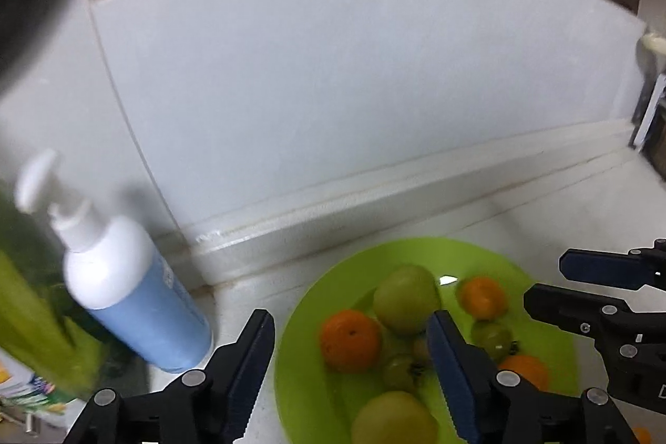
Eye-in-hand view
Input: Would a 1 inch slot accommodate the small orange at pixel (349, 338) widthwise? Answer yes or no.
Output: No
